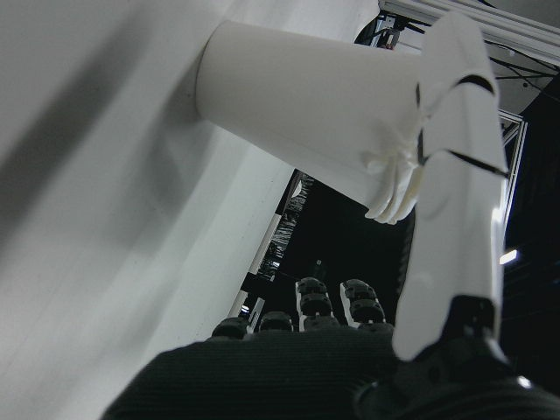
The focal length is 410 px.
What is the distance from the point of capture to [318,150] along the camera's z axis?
18.3 cm

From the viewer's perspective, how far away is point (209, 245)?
0.33 metres

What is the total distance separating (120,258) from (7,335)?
6.2 centimetres

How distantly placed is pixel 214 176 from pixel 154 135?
0.10 m

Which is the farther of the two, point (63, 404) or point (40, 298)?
point (63, 404)

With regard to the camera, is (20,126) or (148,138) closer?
(20,126)

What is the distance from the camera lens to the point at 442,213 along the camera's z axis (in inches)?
3.23

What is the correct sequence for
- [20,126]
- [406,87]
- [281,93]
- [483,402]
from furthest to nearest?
[281,93] > [406,87] > [20,126] > [483,402]

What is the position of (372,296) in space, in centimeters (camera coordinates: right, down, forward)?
(4.1, 3.8, 18.5)

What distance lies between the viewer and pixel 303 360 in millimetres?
85

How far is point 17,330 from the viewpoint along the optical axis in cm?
13.9

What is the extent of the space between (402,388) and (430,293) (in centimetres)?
1.8

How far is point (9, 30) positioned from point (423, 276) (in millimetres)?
109

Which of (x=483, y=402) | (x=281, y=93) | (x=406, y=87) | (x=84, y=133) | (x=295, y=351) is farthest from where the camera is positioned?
(x=281, y=93)

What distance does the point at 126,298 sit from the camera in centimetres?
21.5

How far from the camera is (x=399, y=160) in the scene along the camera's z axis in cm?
16.7

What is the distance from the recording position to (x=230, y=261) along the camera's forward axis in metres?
0.43

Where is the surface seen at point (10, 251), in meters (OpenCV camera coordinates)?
(-0.082, 0.012, 0.122)

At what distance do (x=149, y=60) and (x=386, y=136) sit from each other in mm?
97

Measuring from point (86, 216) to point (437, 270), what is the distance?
12.8cm

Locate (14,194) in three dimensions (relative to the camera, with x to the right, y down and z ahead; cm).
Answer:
(-7.6, -0.5, 11.6)

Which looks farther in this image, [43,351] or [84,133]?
[43,351]

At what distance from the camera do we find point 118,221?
17.7cm
